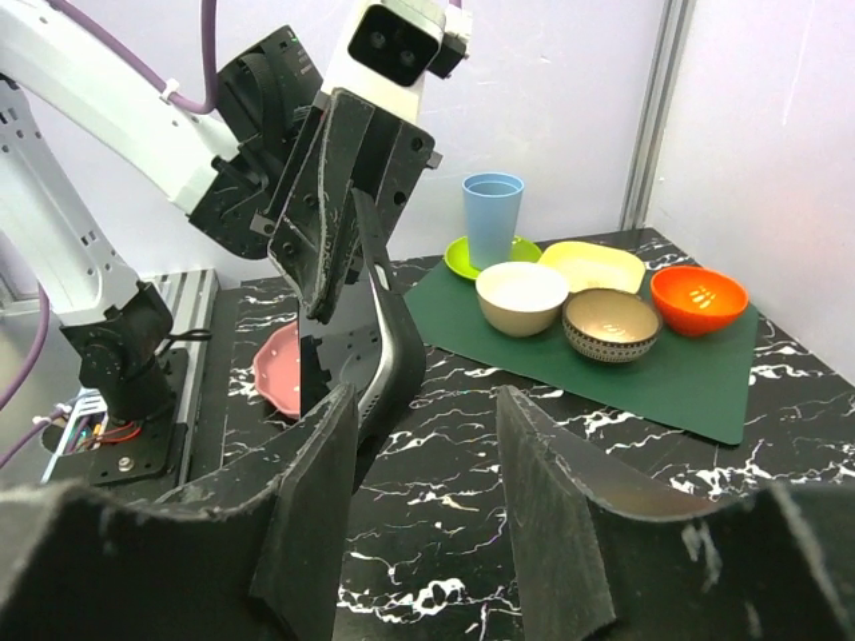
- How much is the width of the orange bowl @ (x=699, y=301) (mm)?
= 111
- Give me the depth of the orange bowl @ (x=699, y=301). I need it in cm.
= 67.7
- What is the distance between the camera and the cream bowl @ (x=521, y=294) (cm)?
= 69.2
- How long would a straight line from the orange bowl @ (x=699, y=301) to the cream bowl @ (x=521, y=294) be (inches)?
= 9.1
